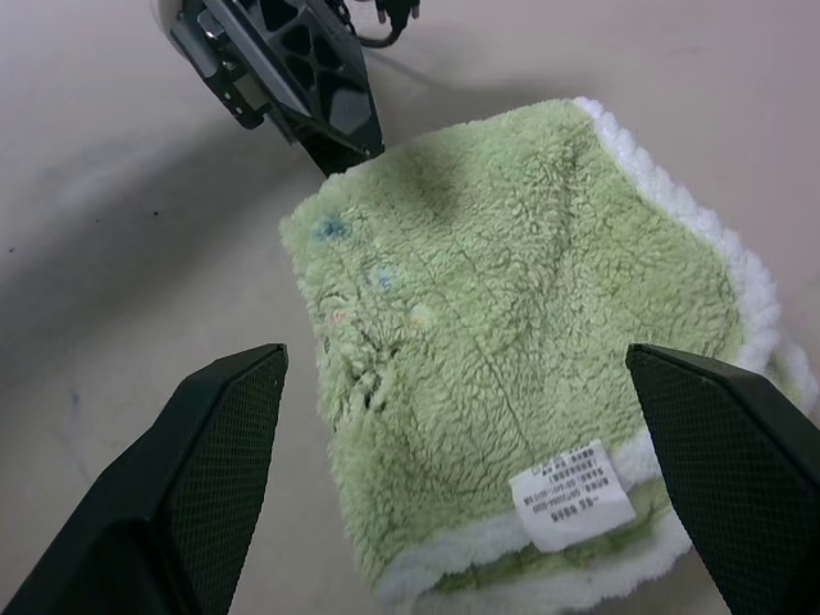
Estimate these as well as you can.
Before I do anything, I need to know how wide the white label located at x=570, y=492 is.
2.3 centimeters
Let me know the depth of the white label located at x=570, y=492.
11.3 centimeters
